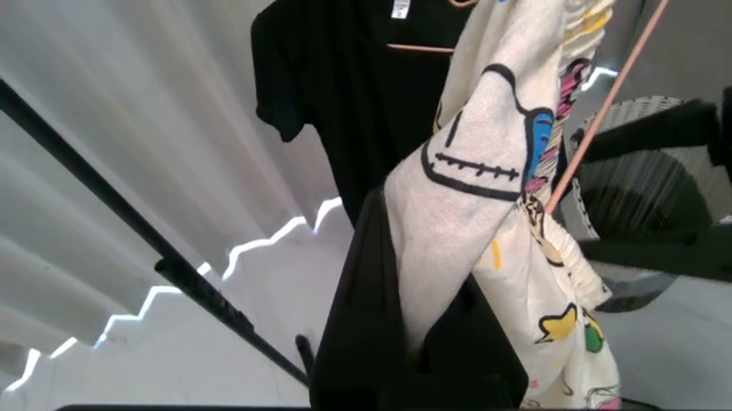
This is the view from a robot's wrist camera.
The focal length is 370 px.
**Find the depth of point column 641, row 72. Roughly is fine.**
Looks like 5 ft.

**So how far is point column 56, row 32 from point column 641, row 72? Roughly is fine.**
I get 7 ft.

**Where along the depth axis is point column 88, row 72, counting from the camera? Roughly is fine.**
Point column 88, row 72 sits about 3 ft away.

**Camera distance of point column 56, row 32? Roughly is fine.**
Looks like 3 ft.

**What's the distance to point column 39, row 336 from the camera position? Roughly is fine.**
4 ft or so.

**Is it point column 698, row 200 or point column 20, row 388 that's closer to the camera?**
Point column 698, row 200 is nearer the lens.

